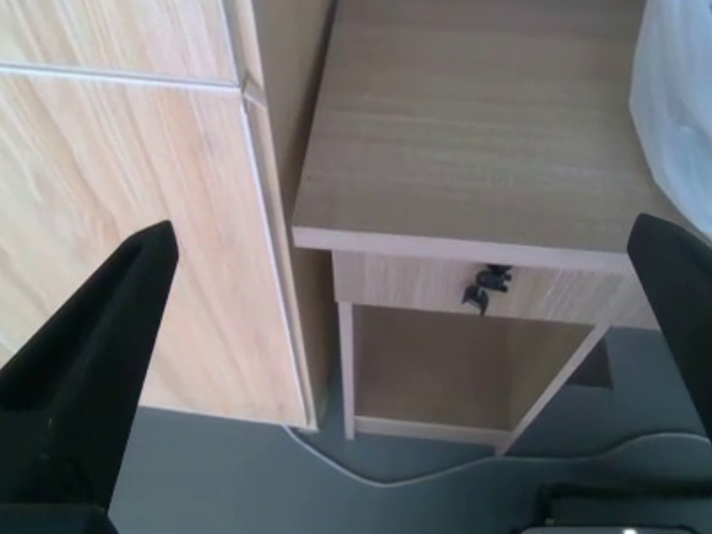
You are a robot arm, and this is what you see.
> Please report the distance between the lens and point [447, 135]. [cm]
Roughly 53.6cm.
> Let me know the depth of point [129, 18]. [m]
0.365m or so.
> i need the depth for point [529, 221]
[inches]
Around 19.1in.
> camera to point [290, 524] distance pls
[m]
Roughly 1.032m from the viewpoint.
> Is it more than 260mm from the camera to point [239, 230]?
yes
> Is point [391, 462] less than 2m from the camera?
yes
